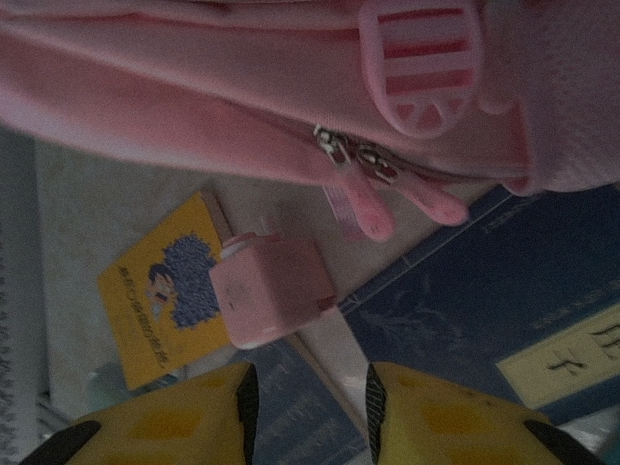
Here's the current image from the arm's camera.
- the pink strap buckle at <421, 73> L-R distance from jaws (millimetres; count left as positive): -30
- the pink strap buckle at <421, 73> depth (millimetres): 104
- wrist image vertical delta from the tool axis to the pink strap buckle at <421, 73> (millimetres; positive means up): 68
